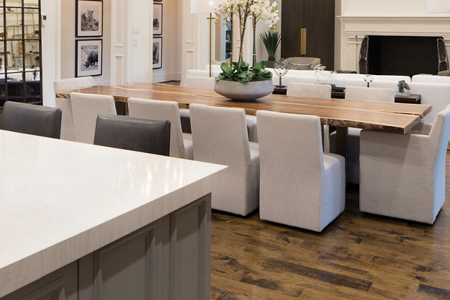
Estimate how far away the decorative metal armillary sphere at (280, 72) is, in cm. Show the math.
Edge pixels: (277, 59), (281, 86)
Real size: about 24.6 cm
Apparent size = sqrt((281 - 277)^2 + (86 - 59)^2) = 27 px
Focal length: about 560 px
Depth = focal length * real size / apparent size = 560 * 24.6 / 27 = 510.2 cm
